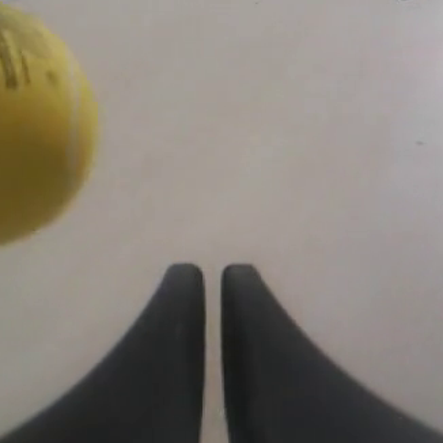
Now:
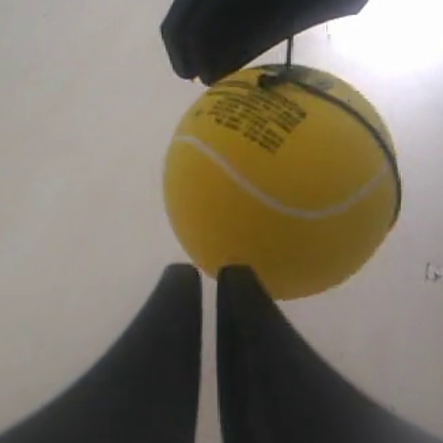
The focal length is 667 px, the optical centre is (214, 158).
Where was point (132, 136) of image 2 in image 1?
[335, 110]
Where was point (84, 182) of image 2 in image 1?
[291, 148]
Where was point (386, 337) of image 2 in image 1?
out of view
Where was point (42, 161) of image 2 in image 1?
[254, 127]
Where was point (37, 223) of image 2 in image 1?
[250, 180]
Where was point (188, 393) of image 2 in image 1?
on the gripper
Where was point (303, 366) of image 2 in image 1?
on the gripper
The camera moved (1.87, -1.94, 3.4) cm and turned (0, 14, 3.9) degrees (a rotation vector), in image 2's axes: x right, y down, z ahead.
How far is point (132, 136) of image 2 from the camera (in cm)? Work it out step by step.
Same point in image 1: (335, 110)
Lens distortion: small
With the camera's turn undone = (335, 110) rotated by (0, -14, -3.9) degrees = (167, 108)
Disparity in x = 167 - 132 = 35 px
Pixels from centre = 167 - 214 = -47 px
Depth = (focal length * move right - pixels from centre * move ahead) / disparity = (667 * 1.87 - (-47) * 3.4) / 35 = (1247.29 - (-159.8)) / 35 = 1407.09 / 35 = 40.2 cm
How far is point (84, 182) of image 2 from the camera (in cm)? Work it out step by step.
Same point in image 1: (291, 148)
Lens distortion: small
With the camera's turn undone = (291, 148) rotated by (0, -14, -3.9) degrees = (126, 148)
Disparity in x = 126 - 84 = 42 px
Pixels from centre = 126 - 214 = -88 px
Depth = (focal length * move right - pixels from centre * move ahead) / disparity = (667 * 1.87 - (-88) * 3.4) / 42 = (1247.29 - (-299.2)) / 42 = 1546.49 / 42 = 36.8 cm
